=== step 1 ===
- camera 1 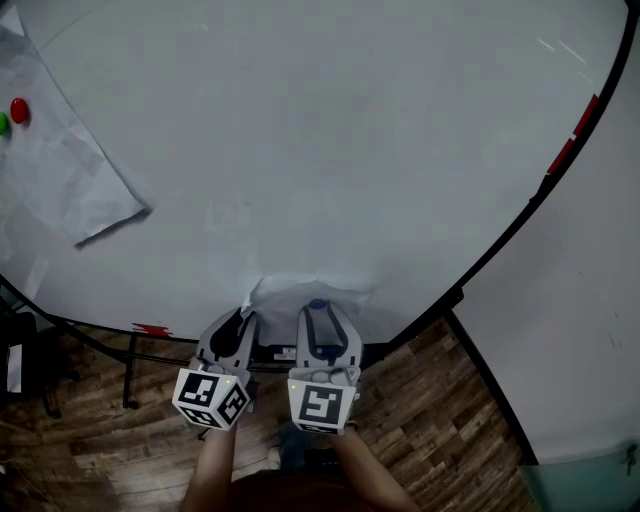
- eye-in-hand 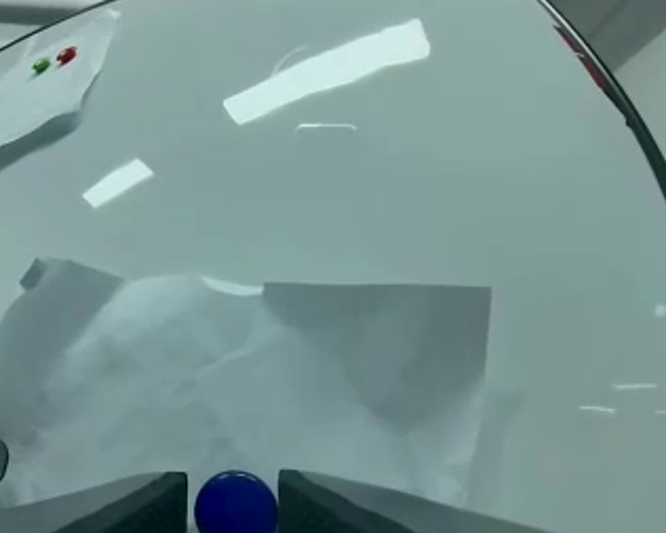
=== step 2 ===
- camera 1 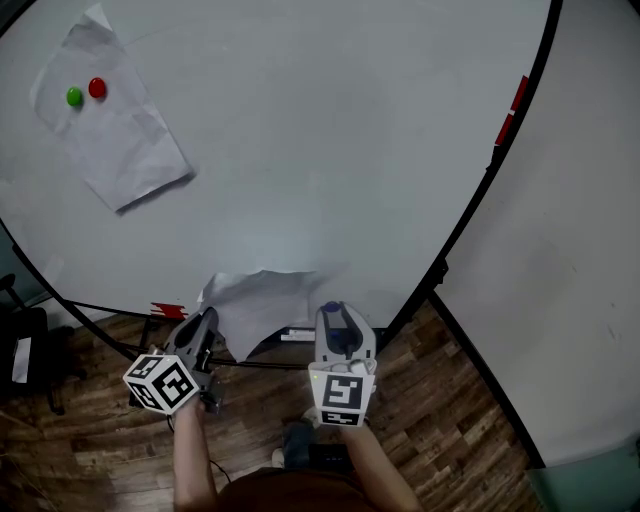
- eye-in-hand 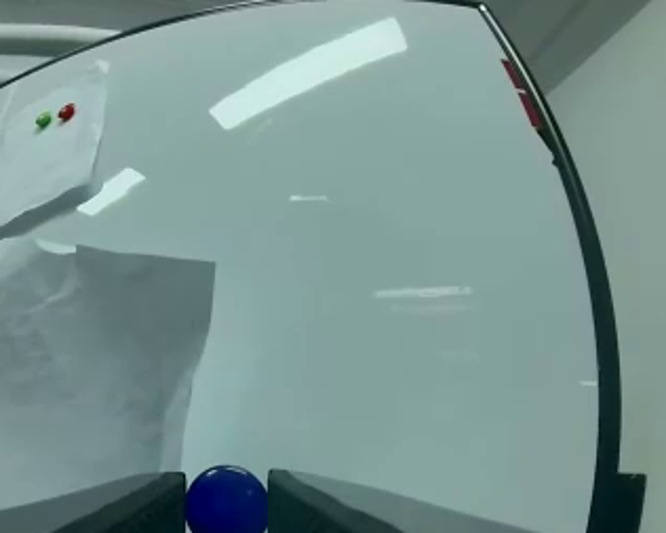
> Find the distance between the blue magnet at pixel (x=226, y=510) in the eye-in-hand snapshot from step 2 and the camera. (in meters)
Roughly 0.084 meters.
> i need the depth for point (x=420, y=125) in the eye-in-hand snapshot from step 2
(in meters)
Roughly 0.288 meters.
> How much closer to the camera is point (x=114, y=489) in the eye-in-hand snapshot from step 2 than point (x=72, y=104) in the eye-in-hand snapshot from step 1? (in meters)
0.138 meters.
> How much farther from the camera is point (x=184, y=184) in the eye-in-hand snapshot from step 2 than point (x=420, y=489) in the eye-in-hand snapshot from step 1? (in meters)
0.156 meters.
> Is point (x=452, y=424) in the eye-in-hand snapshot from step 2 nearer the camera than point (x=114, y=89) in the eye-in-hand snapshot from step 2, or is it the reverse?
Point (x=452, y=424) in the eye-in-hand snapshot from step 2.
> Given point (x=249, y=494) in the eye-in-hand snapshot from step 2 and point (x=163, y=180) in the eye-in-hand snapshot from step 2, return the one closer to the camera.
Point (x=249, y=494) in the eye-in-hand snapshot from step 2.
